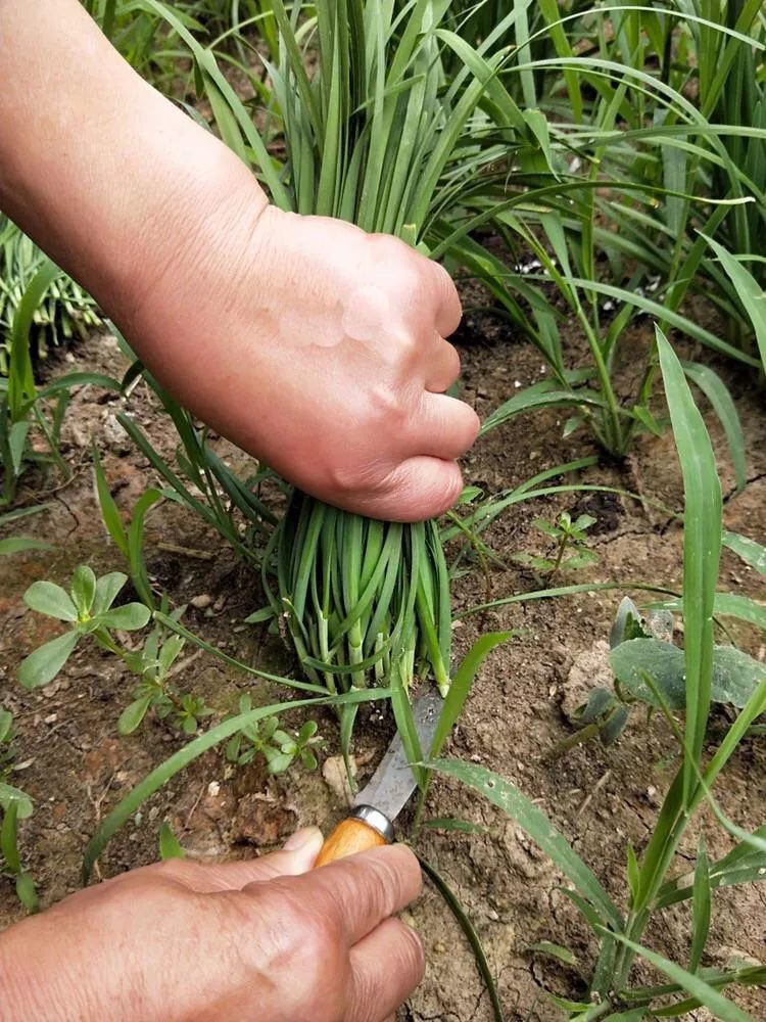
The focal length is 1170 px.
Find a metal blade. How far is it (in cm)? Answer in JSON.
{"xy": [396, 761], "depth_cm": 42.1}
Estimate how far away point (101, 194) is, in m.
0.392
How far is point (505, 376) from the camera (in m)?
0.578
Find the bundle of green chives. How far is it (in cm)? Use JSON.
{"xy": [361, 597], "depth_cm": 43.5}
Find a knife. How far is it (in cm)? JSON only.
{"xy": [382, 790], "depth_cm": 41.5}
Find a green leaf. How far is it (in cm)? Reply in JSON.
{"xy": [696, 553], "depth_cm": 33.3}
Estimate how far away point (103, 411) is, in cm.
59.7
